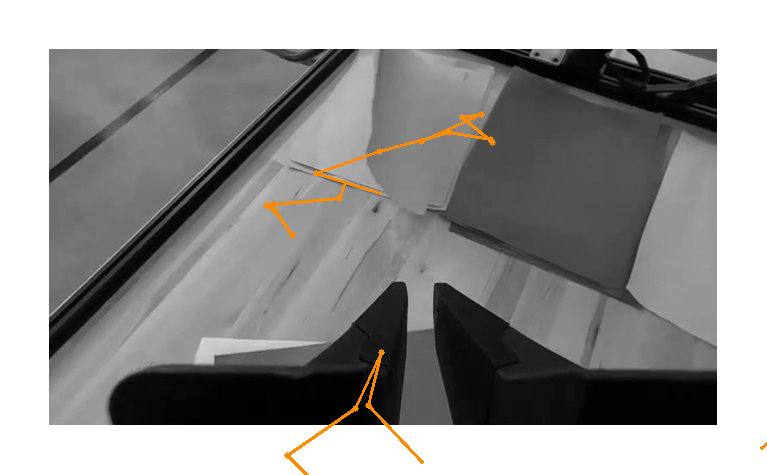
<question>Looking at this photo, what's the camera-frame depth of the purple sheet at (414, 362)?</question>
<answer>348 millimeters</answer>
